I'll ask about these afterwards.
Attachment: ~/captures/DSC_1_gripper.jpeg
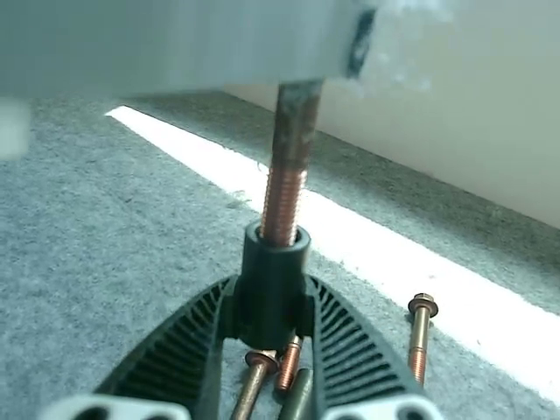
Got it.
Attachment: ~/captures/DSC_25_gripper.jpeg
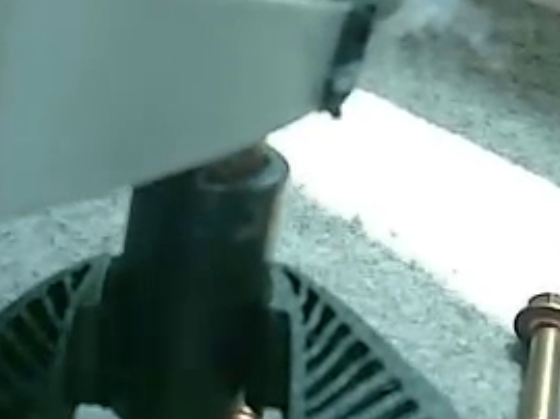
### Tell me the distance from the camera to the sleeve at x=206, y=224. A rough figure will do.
11 centimeters

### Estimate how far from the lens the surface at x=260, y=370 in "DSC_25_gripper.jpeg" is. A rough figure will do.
12 centimeters

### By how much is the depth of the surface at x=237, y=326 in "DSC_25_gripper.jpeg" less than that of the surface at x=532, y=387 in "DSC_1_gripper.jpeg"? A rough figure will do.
13 centimeters

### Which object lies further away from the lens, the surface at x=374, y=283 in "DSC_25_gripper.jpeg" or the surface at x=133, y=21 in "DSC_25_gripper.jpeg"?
The surface at x=374, y=283 in "DSC_25_gripper.jpeg"

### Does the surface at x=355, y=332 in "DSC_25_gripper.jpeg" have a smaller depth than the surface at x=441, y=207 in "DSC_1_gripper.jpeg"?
Yes

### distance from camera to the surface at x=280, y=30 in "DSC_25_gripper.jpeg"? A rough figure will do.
9 centimeters

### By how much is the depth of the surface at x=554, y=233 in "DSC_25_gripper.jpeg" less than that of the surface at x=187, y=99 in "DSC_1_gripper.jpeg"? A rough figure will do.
26 centimeters

